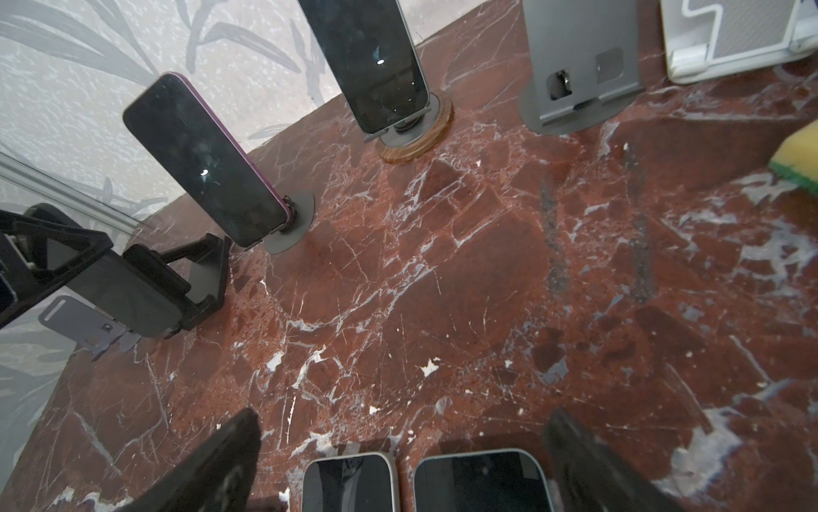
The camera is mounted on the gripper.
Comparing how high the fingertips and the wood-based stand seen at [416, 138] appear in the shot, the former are lower.
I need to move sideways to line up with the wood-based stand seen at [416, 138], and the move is 2.2 cm to the right.
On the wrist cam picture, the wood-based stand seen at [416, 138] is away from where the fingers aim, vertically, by 5.7 cm up.
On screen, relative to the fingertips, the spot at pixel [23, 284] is higher.
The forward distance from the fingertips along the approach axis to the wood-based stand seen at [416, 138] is 25.5 cm.
